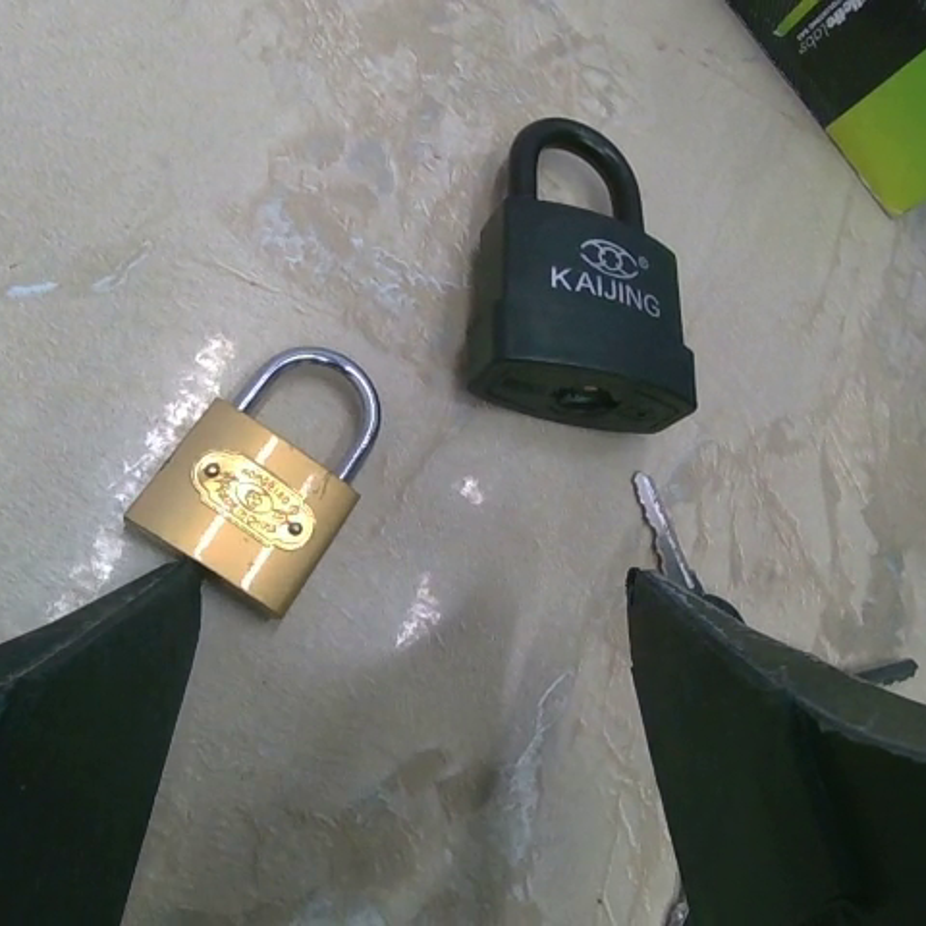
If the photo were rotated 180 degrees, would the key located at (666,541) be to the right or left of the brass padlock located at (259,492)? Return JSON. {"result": "left"}
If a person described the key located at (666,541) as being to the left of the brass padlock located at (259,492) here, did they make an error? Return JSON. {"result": "yes"}
